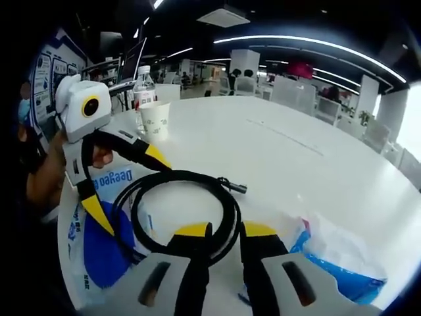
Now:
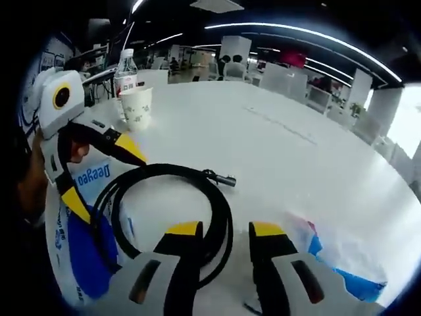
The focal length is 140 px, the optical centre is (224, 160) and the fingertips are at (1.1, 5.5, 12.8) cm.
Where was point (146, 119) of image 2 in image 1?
[164, 131]
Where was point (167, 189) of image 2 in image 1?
[183, 192]
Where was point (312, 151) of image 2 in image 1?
[318, 161]
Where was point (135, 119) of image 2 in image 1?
[153, 131]
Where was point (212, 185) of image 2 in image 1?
[225, 191]
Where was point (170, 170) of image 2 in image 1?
[187, 177]
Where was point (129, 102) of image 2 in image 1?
[148, 115]
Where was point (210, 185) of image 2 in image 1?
[223, 191]
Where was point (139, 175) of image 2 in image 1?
[158, 179]
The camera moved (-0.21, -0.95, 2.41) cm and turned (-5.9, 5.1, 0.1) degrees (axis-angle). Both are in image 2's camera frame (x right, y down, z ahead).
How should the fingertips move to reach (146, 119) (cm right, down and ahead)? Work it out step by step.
Match in image 1: (164, 131)
Lens distortion: too large to triangulate
Estimated depth: about 24.1 cm
Right of the camera: about -15.8 cm
Down from the camera: about -8.2 cm
Offset = (right, down, depth) - fingertips = (-15.8, -8.2, 24.1) - (1.1, 5.5, 12.8) = (-16.9, -13.7, 11.3) cm
Is that point where the fingertips would close? no
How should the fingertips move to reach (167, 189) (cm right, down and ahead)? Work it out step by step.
Match in image 1: (183, 192)
Lens distortion: small
Without the rotation = (183, 192) rotated by (5.9, -5.1, -0.1) degrees = (170, 178)
Disparity in y = 178 - 189 = -11 px
Pixels from centre = 178 - 160 = 18 px
Depth = (focal length * move down - pixels from centre * move ahead) / disparity = (140 * (-0.95) - 18 * 2.41) / (-11) = (-133 - 43.38) / (-11) = -176.38 / (-11) = 16.0 cm
Right of the camera: about -7.1 cm
Down from the camera: about 3.7 cm
Offset = (right, down, depth) - fingertips = (-7.1, 3.7, 16.0) - (1.1, 5.5, 12.8) = (-8.2, -1.8, 3.2) cm
Is that point where the fingertips would close? no
